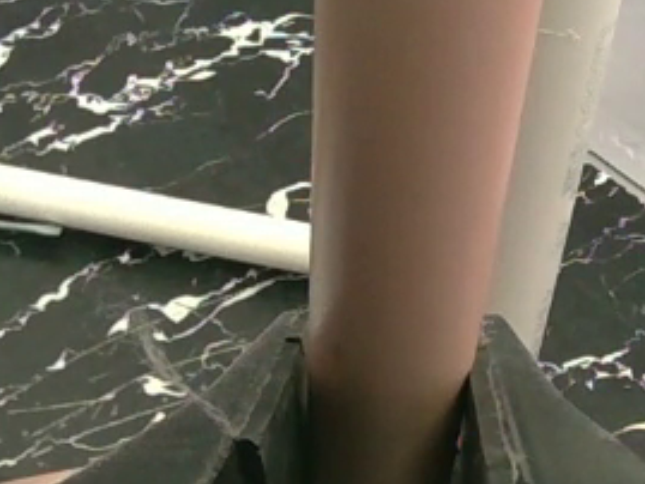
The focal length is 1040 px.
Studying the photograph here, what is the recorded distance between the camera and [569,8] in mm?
177

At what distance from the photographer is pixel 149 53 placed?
0.675m

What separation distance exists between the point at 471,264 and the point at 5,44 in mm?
624

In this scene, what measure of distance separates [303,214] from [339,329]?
1.530 feet

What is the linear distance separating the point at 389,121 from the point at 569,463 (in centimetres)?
3.3

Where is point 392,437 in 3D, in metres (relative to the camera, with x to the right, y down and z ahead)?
(0.008, 0.022, 0.116)

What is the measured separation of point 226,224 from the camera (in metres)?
0.530

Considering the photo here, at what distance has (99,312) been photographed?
1.708 feet

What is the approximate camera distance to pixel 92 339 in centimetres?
50.9

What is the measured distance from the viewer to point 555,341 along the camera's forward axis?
512 millimetres

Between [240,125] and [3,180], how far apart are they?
0.469 feet

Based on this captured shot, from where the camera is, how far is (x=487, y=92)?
0.285ft

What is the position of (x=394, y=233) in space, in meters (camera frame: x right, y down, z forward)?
(0.007, -0.001, 0.096)

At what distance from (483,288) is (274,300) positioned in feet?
1.387

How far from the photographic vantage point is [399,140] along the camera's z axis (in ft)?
0.292

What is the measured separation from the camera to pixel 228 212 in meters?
0.538

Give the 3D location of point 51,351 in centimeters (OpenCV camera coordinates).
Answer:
(-12.5, 5.1, 50.4)

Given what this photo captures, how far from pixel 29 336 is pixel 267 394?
0.419 metres
